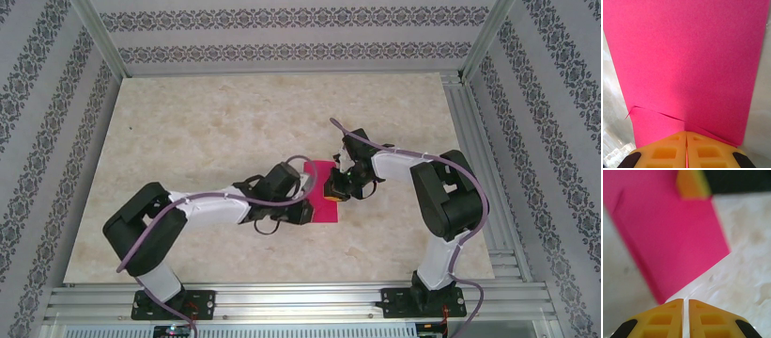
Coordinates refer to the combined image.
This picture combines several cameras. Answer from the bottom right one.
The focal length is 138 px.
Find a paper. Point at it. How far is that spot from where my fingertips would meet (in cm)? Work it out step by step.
Where the fingertips would meet: at (686, 305), depth ≈ 9.4 cm
Paper: at (670, 240), depth ≈ 11.7 cm
Ahead = object depth − fingertip depth = 11.7 − 9.4 = 2.3 cm
Right of the fingertips ≈ -1.4 cm
Down from the fingertips ≈ -4.7 cm
Distance = √(ahead² + right² + down²) = √(2.3² + (-1.4)² + (-4.7)²) = 5.4 cm
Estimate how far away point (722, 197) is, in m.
0.145
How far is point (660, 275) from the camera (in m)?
0.114
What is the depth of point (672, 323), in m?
0.060
